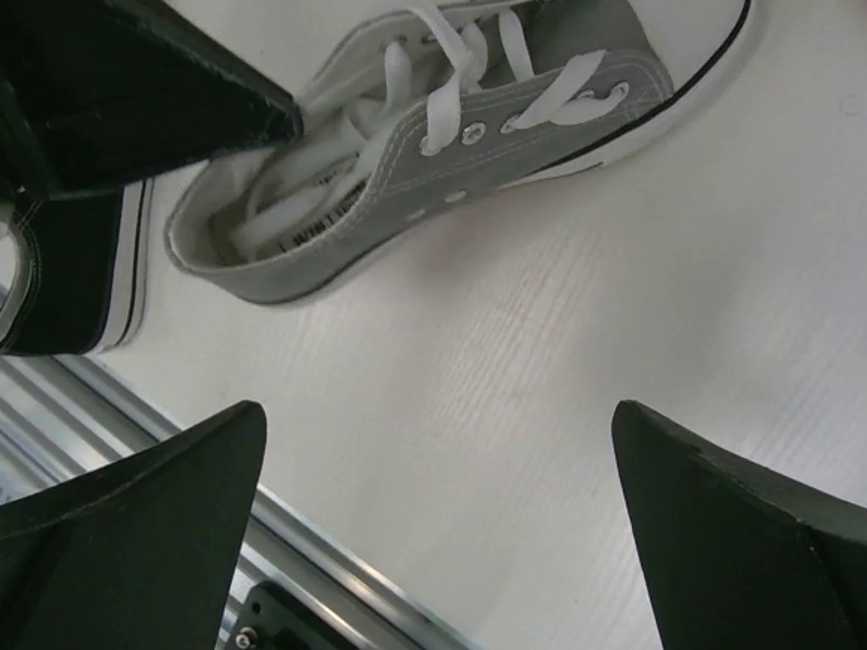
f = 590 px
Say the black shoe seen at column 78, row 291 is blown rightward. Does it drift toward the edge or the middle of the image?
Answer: The middle
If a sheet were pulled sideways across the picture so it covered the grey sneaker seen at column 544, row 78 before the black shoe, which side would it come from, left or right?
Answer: Right
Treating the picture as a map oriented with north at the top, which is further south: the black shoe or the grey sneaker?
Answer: The black shoe
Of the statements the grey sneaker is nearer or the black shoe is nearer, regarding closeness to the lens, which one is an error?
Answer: The black shoe is nearer
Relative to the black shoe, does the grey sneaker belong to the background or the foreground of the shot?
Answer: The foreground
